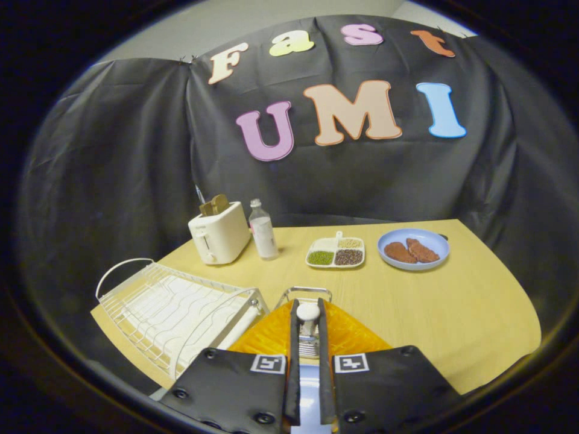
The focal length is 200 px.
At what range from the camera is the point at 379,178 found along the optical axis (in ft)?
2.311

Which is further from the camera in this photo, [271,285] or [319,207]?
[319,207]

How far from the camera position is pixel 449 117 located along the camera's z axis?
481 mm

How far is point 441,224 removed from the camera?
1.760 ft

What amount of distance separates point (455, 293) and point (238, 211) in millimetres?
676

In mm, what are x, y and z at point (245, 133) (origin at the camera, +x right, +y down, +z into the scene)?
(-225, -466, 871)

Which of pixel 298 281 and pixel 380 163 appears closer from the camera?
pixel 298 281

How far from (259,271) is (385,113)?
78.3 centimetres

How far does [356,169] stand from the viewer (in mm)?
733

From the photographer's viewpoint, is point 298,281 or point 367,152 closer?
point 298,281

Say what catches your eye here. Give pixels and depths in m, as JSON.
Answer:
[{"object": "white dish rack", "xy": [174, 311], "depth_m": 0.363}, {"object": "orange basket", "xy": [352, 334], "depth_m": 0.084}, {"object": "desk", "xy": [452, 307], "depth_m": 0.235}]

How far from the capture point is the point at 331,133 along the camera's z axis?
72.2 centimetres

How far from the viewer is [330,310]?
0.379 ft

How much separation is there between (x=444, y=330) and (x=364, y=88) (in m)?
0.915

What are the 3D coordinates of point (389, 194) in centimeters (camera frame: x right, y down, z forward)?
(39.2, -10.7, 70.4)

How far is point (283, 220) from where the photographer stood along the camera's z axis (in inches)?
38.15

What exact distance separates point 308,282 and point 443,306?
1.002 feet

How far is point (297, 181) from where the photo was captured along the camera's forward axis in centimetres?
86.0
